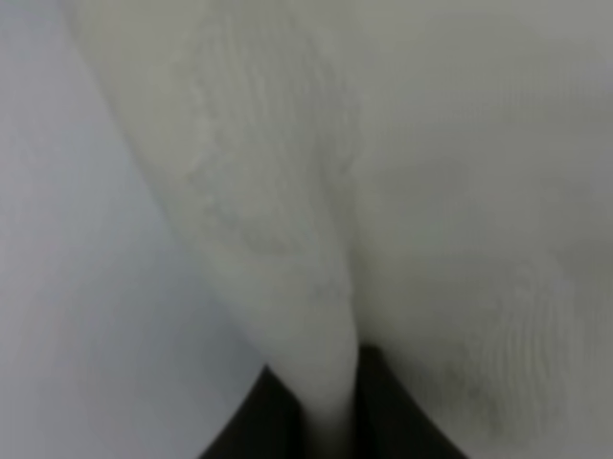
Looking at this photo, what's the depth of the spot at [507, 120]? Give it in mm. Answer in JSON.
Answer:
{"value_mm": 105}
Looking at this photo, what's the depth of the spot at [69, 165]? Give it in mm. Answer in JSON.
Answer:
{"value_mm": 111}
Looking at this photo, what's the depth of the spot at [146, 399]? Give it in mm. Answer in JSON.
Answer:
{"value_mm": 127}
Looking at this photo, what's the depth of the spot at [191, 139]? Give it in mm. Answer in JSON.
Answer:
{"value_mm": 103}
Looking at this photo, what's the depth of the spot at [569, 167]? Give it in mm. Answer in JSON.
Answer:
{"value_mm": 107}
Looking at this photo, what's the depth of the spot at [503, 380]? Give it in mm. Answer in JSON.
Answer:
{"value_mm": 117}
